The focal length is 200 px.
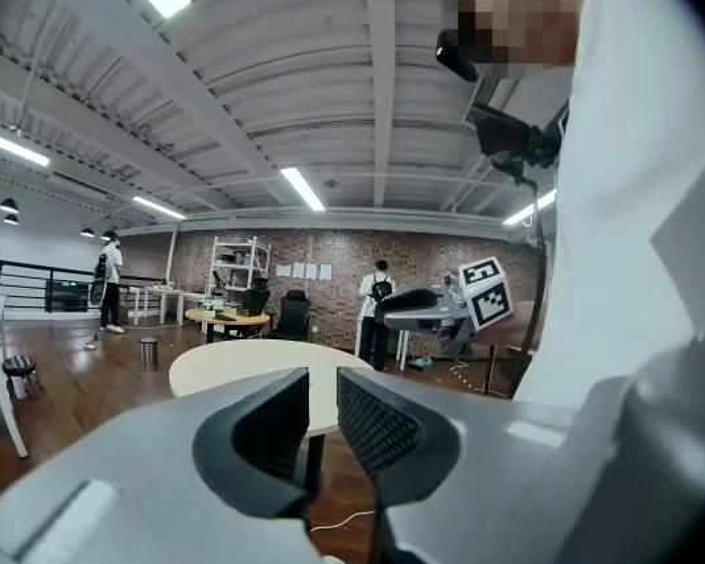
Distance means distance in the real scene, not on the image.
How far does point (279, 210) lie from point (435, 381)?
9.799 ft

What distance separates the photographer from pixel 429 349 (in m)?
2.846

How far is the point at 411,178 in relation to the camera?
7.550 ft

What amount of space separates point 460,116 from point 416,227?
5.317 feet

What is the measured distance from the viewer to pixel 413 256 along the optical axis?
2.926 metres

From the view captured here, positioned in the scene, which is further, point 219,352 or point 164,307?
point 164,307

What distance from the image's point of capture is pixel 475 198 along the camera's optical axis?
8.414 feet

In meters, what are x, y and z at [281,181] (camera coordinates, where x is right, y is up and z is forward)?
(-0.894, 1.306, 2.304)

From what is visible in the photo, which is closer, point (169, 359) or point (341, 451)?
point (341, 451)

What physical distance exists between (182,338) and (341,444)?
2604 mm

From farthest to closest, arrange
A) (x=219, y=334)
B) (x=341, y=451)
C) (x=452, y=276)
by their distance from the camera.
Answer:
1. (x=219, y=334)
2. (x=341, y=451)
3. (x=452, y=276)

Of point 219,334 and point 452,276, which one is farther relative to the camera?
point 219,334

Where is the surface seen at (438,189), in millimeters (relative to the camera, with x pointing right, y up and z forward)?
(1192, 1238, 2484)

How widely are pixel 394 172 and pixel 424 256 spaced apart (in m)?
1.297

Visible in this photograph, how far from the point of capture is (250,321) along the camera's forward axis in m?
1.590

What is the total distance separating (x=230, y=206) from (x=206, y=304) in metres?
2.380

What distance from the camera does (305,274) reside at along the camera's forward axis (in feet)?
9.820

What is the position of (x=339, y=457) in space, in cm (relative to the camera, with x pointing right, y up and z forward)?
(-5.0, -108.6, 100.7)

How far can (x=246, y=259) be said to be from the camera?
2.886 metres

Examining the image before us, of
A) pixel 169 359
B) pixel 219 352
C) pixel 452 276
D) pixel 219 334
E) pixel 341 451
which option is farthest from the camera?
pixel 219 334

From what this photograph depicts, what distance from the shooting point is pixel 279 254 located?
9.942 ft

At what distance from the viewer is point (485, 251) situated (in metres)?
2.905

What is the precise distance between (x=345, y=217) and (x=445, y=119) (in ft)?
5.969
